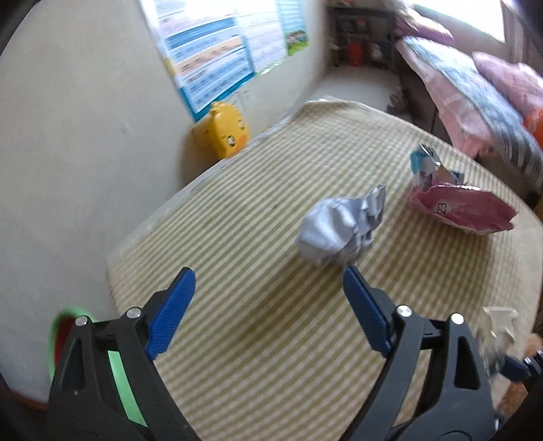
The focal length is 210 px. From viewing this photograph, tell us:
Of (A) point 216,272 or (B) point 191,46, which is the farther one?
(B) point 191,46

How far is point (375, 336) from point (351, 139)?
29.1cm

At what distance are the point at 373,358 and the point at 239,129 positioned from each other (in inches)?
26.39

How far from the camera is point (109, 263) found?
0.809 feet

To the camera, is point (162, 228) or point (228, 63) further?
point (228, 63)

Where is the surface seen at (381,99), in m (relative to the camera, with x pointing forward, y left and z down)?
(1.202, -0.824, -0.840)

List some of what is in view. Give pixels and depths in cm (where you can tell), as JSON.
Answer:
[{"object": "green bin", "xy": [54, 326]}, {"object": "striped mat", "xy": [238, 237], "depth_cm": 23.0}]

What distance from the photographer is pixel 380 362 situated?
12.6cm

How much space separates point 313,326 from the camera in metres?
0.161

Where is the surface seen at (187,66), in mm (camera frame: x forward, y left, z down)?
(455, 234, -423)

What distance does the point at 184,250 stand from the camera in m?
0.235

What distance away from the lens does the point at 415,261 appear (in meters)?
0.169

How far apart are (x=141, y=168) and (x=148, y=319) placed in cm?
49.5

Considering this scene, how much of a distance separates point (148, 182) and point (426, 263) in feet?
1.922

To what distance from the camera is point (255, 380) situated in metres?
0.139

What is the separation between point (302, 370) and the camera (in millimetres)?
139

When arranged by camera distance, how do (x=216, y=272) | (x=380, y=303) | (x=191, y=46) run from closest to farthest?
1. (x=380, y=303)
2. (x=216, y=272)
3. (x=191, y=46)

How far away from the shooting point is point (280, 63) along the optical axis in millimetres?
878
